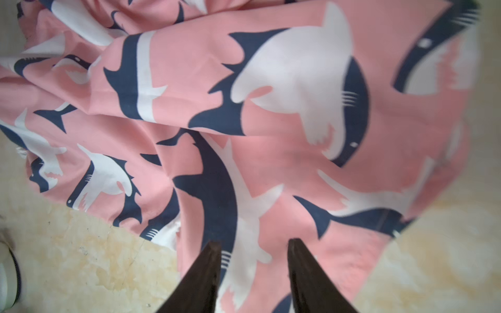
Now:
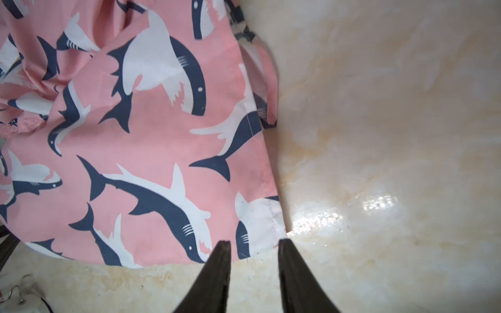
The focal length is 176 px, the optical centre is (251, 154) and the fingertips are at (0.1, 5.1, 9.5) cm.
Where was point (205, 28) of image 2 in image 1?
[419, 84]
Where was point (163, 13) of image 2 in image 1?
[356, 19]
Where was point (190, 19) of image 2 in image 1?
[400, 56]
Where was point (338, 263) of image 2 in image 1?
out of view
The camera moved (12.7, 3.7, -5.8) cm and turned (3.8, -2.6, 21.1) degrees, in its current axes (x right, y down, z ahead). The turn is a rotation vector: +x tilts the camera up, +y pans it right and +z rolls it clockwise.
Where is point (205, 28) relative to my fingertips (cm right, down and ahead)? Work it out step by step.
In image 1: (419, 84)
Lens distortion: small
Corrected for the turn = (419, 84) rotated by (-3.8, 2.6, -21.1) degrees = (393, 38)
Parallax in x = 393 - 205 = 188 px
Pixels from centre = 393 - 251 = 142 px
Depth = (focal length * move right - pixels from centre * move ahead) / parallax = (176 * 12.7 - 142 * (-5.8)) / 188 = (2235.2 - (-823.6)) / 188 = 3058.8 / 188 = 16.3 cm
Right of the camera ~ -4.2 cm
Down from the camera ~ -10.9 cm
From the fingertips = (right, down, depth) - fingertips = (-4.2, -10.9, 16.3) - (0.1, 5.1, 9.5) = (-4.3, -16.0, 6.8) cm
If I closed now, would that point be between the fingertips? no
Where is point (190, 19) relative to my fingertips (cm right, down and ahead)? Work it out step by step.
In image 1: (400, 56)
Lens distortion: small
Corrected for the turn = (400, 56) rotated by (-3.8, 2.6, -21.1) degrees = (364, 20)
Parallax in x = 364 - 190 = 174 px
Pixels from centre = 364 - 251 = 113 px
Depth = (focal length * move right - pixels from centre * move ahead) / parallax = (176 * 12.7 - 113 * (-5.8)) / 174 = (2235.2 - (-655.4)) / 174 = 2890.6 / 174 = 16.6 cm
Right of the camera ~ -5.8 cm
Down from the camera ~ -11.9 cm
From the fingertips = (right, down, depth) - fingertips = (-5.8, -11.9, 16.6) - (0.1, 5.1, 9.5) = (-5.9, -17.0, 7.1) cm
If I closed now, would that point be between the fingertips? no
